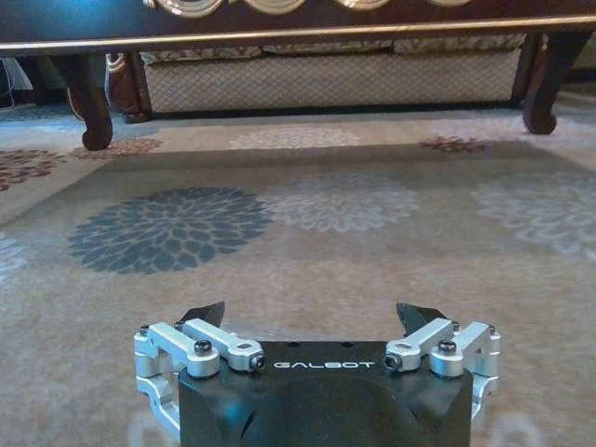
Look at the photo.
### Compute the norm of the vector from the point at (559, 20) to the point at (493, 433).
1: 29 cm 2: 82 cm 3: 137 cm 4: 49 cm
4

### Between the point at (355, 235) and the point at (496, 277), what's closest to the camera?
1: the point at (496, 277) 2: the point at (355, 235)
1

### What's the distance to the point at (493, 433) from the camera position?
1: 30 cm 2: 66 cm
1

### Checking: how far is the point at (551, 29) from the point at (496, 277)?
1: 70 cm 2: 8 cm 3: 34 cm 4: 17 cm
3

